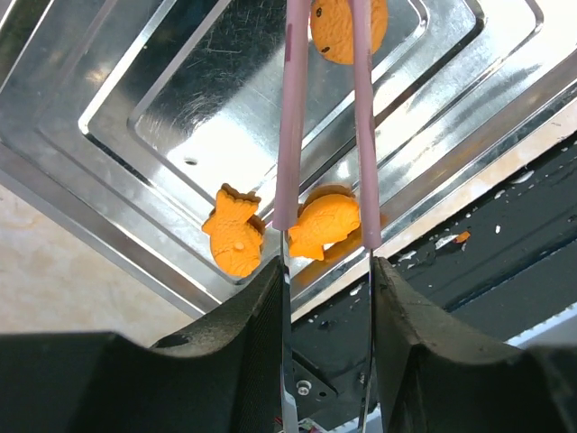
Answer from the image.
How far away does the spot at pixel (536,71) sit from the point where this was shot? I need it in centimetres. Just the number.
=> 20.7
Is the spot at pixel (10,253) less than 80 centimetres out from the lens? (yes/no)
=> yes
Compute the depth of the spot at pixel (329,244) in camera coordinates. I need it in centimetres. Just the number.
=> 27.8
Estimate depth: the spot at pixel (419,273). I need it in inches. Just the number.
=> 11.1
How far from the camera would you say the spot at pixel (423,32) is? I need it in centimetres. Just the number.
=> 20.8
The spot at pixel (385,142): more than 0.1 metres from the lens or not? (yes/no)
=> yes
